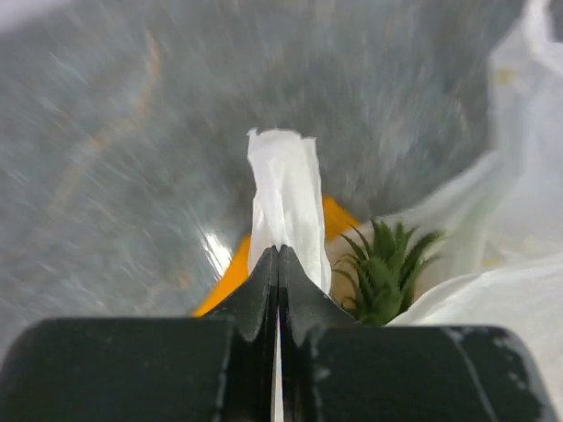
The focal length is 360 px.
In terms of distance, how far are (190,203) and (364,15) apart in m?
0.245

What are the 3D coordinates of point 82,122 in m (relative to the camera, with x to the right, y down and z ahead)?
(-0.182, -0.081, 0.327)

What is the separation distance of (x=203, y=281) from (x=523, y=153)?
353 mm

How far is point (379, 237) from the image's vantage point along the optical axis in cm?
35.2

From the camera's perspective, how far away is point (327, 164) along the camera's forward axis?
1.154 feet

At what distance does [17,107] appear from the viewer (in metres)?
0.320

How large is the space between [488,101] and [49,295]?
472 millimetres

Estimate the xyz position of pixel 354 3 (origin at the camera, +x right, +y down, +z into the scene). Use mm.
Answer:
(70, -198, 339)

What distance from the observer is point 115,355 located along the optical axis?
3.2 cm

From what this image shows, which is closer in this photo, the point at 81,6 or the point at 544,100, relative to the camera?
the point at 81,6

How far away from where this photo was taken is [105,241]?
0.339m

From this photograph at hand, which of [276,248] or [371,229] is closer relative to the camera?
[276,248]

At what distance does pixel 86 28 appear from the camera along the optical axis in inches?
12.57

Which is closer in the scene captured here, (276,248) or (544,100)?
(276,248)

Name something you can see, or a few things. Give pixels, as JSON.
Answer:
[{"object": "spiky green pineapple crown", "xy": [384, 272]}]

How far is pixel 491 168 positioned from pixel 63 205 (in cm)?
42.2

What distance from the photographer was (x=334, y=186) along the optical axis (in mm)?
355

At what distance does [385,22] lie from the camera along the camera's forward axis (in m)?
0.344
